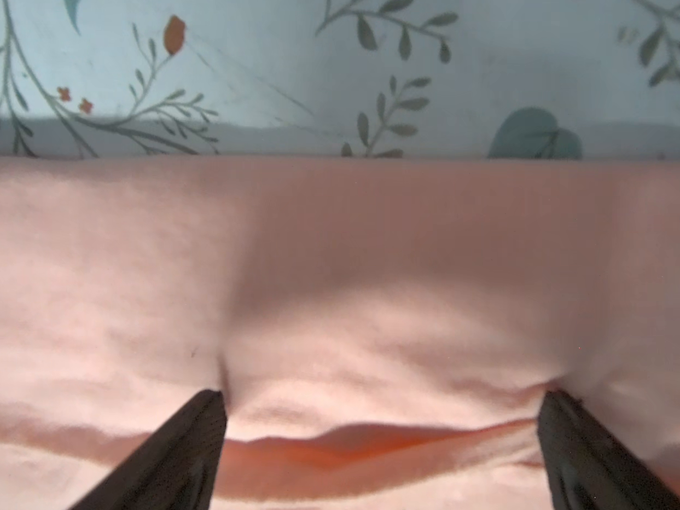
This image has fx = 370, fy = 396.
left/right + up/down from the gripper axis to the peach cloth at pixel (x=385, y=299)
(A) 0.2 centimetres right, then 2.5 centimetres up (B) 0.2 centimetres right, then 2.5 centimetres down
(A) 0.2 centimetres right, then 2.5 centimetres up
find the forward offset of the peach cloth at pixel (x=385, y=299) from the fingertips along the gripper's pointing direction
1.1 centimetres
